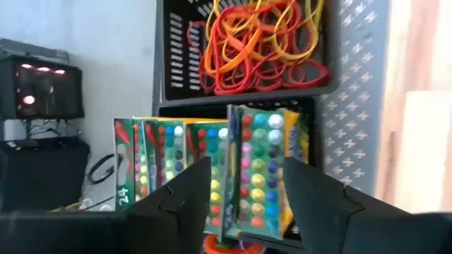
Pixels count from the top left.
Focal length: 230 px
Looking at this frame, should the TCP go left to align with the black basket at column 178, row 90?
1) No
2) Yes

2) Yes

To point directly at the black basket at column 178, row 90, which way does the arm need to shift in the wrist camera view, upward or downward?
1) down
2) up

2) up

